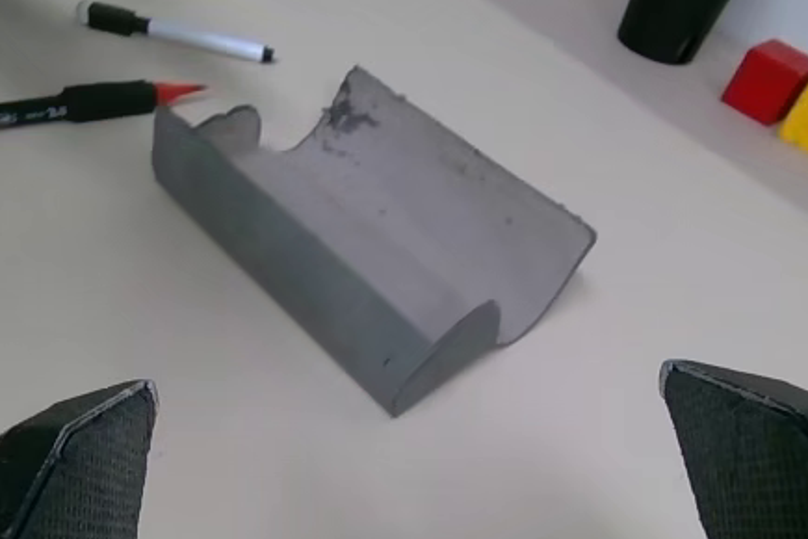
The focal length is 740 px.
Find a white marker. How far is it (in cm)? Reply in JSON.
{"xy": [99, 15], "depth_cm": 39.1}
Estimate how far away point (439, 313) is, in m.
0.288
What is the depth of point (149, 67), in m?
0.379
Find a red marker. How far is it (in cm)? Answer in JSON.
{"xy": [82, 103], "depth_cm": 33.0}
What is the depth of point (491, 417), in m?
0.259
